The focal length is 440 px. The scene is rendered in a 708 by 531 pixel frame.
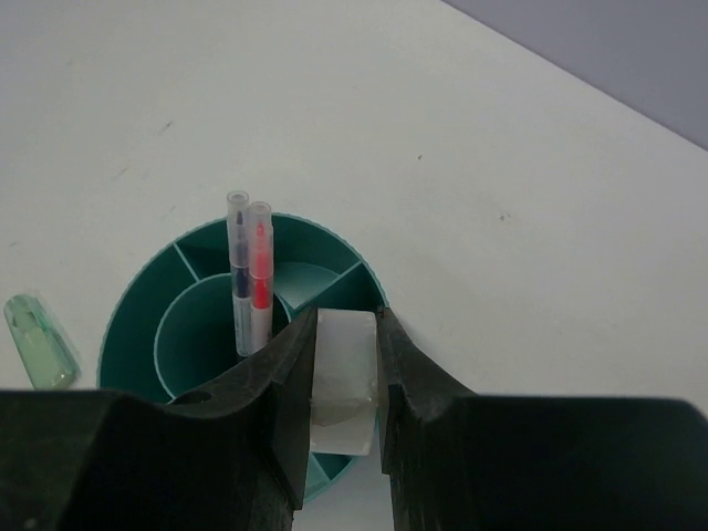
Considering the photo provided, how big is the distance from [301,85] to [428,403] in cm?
36.8

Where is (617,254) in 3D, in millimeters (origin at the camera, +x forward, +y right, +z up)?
(305, 180, 5)

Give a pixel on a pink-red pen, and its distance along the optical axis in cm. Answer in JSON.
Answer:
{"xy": [261, 257], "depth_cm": 16.8}

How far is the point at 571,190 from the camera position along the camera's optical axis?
0.325 m

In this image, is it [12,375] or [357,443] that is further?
[12,375]

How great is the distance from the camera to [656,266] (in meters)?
0.300

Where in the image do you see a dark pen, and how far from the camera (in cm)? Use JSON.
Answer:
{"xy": [238, 266], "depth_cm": 17.9}

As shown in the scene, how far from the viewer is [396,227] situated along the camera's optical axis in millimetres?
328

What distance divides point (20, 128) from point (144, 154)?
134 mm

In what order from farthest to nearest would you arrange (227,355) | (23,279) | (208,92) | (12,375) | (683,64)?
(208,92) > (23,279) > (12,375) > (683,64) > (227,355)

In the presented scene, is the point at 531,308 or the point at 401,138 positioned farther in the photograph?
the point at 401,138

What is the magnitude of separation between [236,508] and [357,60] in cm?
39.1

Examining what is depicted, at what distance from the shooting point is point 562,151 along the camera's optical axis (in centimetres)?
33.8

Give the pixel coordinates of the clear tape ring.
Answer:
(341,376)

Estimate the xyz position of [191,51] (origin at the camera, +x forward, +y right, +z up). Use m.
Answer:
(0.414, -0.165, 0.203)

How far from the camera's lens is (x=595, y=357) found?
28.2 cm

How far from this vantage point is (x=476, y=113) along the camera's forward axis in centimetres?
35.8

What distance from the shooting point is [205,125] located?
38.0 centimetres

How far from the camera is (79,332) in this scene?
32.1 cm

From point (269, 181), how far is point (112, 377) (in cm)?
19.0
